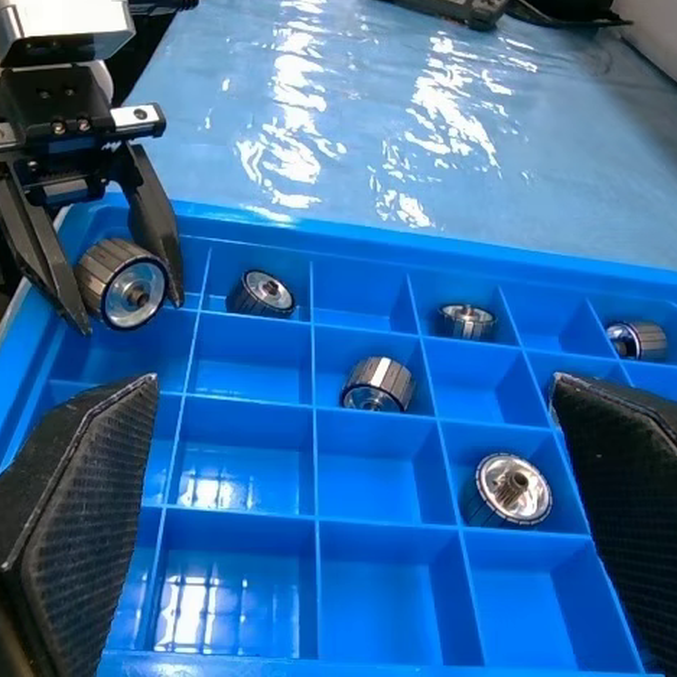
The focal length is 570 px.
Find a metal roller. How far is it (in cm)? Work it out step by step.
Position in the image: (120, 279)
Edge pixels: (83, 258), (157, 308)
Span in pixels = √((157 − 83)² + (308 − 258)²) = 89 px
Real span ≈ 3.7 cm
Depth = focal length × real span / span in pixels = 570 × 3.7 / 89 = 23.7 cm
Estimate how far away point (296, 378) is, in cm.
28.6
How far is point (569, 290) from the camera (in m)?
0.317
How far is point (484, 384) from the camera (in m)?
0.296
